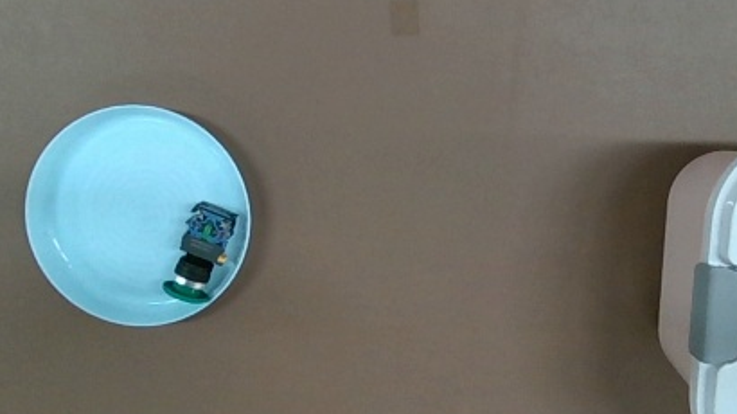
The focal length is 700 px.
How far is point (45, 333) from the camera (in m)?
0.599
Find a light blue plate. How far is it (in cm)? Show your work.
Location: (119, 180)
Edges: (26, 216), (248, 216)
Size in pixels = 248 - 26 = 222 px
True size ≈ 18.0 cm
Distance = focal length · true size / size in pixels = 700 · 18.0 / 222 = 56.8 cm
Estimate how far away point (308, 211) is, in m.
0.590
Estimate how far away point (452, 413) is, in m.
0.612
